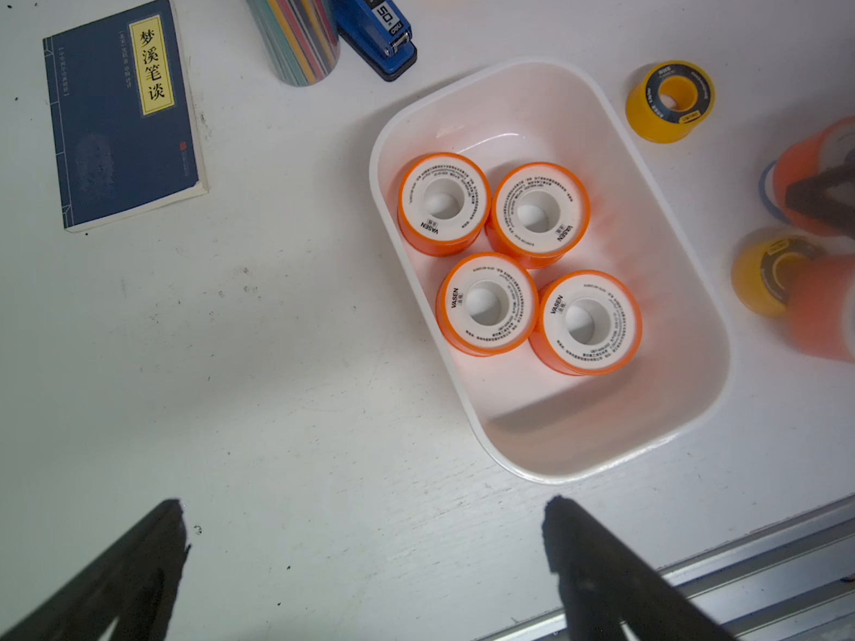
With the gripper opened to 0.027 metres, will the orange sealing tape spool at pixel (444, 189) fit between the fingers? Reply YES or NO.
NO

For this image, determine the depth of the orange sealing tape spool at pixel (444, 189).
29 centimetres

